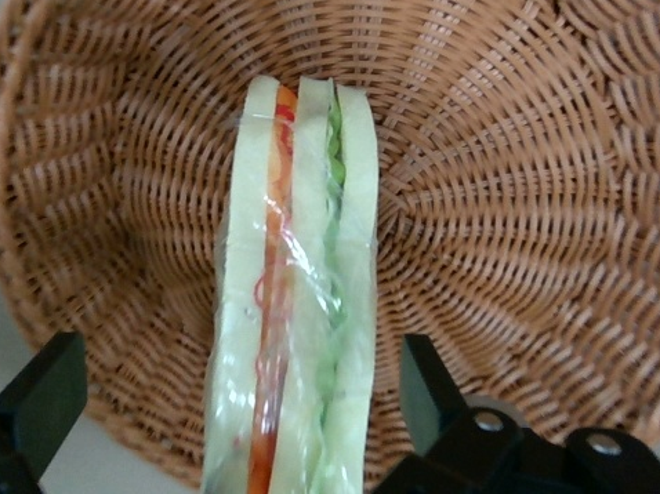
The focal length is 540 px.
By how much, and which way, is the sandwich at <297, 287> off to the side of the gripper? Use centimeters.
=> Roughly 1.5 cm to the right for the sandwich at <297, 287>.
